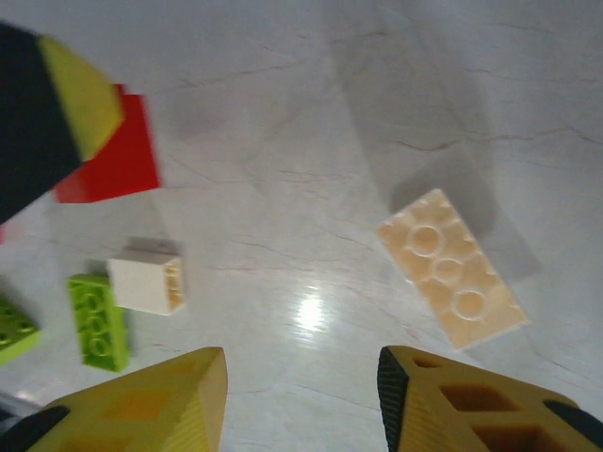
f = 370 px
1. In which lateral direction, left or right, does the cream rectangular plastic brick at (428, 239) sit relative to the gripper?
right
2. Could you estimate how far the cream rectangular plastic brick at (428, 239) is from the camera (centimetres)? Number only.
14.8
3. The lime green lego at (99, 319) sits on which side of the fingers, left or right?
left
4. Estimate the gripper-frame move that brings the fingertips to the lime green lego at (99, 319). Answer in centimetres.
left by 12.8, down by 8.3, forward by 11.5
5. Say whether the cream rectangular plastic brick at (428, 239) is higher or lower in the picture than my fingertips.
higher
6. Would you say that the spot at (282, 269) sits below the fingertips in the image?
no
